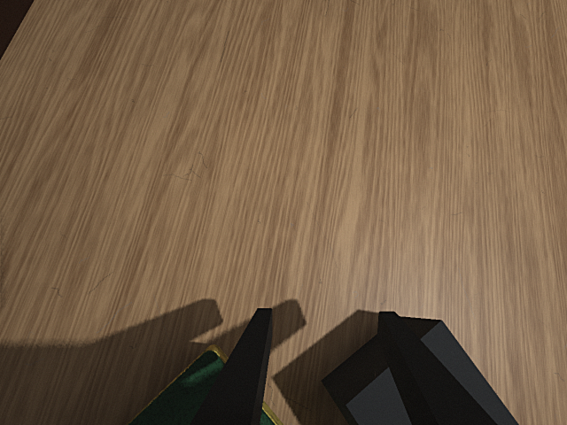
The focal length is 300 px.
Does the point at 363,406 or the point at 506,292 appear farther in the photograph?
the point at 506,292

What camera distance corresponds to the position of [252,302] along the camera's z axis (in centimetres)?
14.5

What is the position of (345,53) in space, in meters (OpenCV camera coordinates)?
(0.041, -0.103, 0.197)

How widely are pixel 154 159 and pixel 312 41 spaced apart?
12.5 centimetres

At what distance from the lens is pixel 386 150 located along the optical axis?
7.08 inches

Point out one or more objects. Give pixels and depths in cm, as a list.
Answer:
- block (378, 389): 11.0 cm

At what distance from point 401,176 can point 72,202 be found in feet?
0.57

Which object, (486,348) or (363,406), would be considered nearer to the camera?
(363,406)

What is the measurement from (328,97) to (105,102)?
0.413 feet

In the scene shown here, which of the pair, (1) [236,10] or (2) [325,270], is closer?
(2) [325,270]

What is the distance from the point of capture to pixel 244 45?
7.39 inches

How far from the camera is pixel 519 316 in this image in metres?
0.16

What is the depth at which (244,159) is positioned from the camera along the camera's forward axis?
0.17 metres

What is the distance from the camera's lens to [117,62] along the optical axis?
0.565ft

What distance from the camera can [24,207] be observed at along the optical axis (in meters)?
0.14

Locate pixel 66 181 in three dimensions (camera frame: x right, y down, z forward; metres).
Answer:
(-0.107, -0.015, 0.150)

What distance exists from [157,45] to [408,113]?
0.518 ft

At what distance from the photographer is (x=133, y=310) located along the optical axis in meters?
0.14
